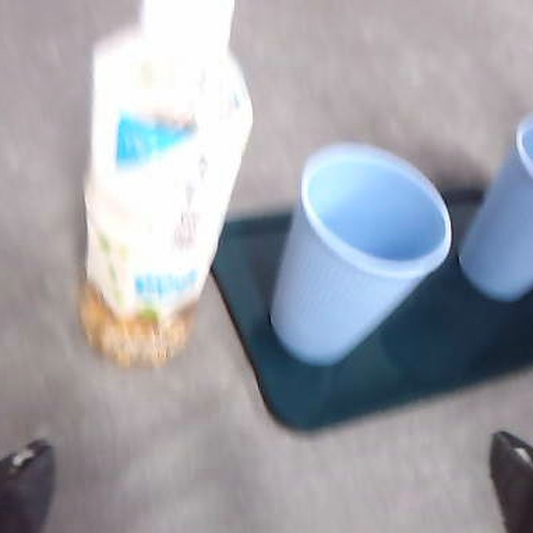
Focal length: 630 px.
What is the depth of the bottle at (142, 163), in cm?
25.5
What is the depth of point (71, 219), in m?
0.413
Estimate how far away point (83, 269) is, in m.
0.393
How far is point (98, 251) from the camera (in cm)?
29.7
